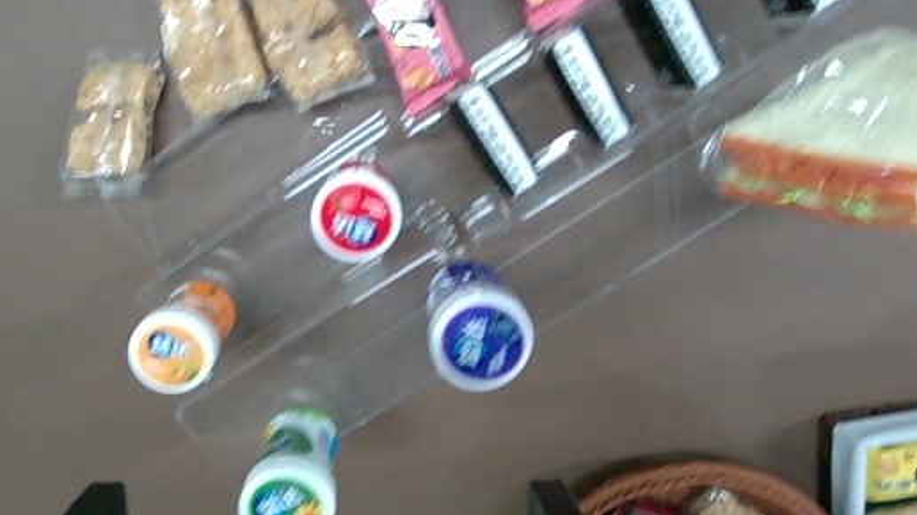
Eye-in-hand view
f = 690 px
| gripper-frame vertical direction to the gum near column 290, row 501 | down |
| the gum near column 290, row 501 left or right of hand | left |
